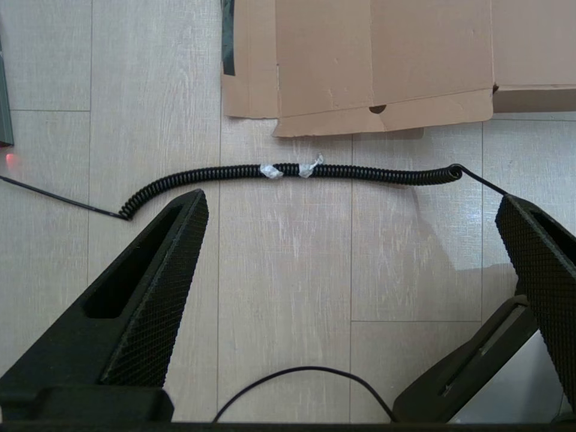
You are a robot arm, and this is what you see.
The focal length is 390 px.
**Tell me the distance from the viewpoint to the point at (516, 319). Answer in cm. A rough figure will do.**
37 cm

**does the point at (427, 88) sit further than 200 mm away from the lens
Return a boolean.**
True

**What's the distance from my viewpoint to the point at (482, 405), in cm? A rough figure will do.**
37 cm

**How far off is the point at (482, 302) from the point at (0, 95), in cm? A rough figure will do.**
82 cm

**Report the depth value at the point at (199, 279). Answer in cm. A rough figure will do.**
62 cm

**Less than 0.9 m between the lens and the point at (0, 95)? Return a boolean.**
True

